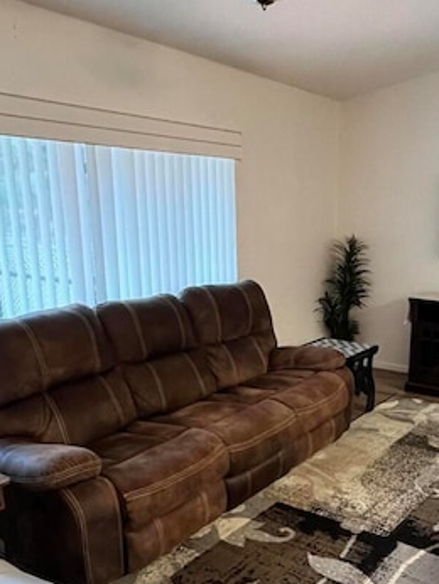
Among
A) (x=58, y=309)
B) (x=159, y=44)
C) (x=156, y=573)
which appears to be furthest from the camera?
(x=159, y=44)

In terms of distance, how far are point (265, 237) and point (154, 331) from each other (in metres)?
1.76

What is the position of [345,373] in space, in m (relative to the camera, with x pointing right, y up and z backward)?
(0.88, -0.58, -3.97)

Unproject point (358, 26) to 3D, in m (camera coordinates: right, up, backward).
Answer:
(0.91, 1.63, -3.84)

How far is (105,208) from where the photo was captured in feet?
12.6

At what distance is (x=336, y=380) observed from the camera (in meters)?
3.81

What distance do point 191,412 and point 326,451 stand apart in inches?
38.2

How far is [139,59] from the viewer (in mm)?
3881

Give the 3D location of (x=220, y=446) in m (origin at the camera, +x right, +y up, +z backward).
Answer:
(0.02, -0.78, -2.91)

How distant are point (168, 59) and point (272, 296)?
6.48 feet

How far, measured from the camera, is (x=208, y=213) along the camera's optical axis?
15.0 feet

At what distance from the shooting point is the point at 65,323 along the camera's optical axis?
3.19 meters

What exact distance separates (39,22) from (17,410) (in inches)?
75.7

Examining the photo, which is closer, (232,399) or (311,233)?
(232,399)

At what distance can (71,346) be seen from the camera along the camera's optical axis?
315cm

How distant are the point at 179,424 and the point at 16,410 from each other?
79 cm

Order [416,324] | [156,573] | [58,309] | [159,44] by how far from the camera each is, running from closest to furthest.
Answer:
[156,573] < [58,309] < [159,44] < [416,324]

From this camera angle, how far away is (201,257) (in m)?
4.55

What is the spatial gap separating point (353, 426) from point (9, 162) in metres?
2.67

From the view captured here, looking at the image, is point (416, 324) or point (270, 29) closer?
point (270, 29)

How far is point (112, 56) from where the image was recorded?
3720mm

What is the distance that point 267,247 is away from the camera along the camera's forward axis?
199 inches

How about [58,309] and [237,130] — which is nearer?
[58,309]
